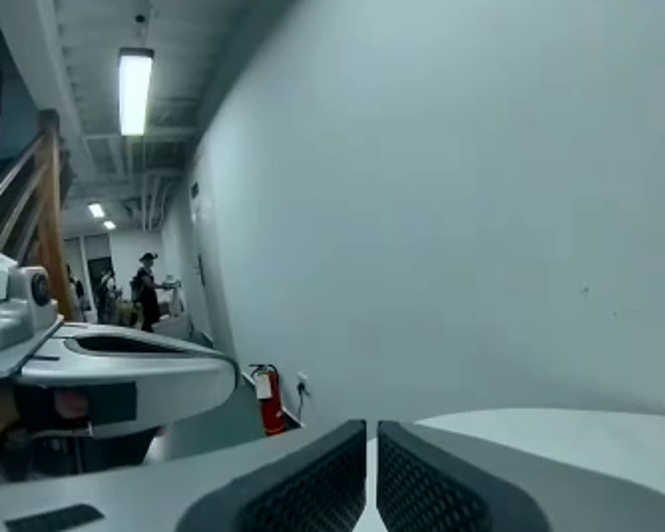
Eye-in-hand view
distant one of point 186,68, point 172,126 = Point 172,126.
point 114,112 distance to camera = 2.15 m.
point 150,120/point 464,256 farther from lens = Point 150,120.
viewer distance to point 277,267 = 1.46 m.
